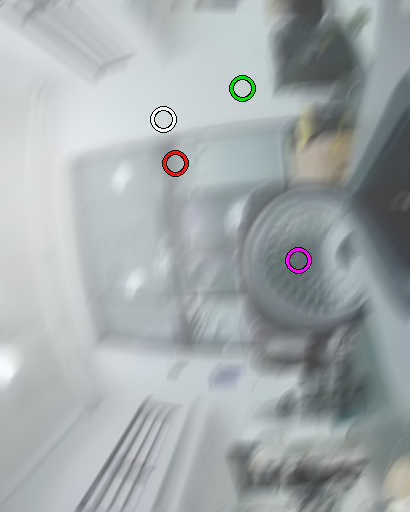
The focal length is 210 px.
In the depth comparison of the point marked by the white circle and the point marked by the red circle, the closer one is the point marked by the white circle.
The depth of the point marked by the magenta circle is one foot.
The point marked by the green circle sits seven feet from the camera.
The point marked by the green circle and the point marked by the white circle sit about four feet from each other.
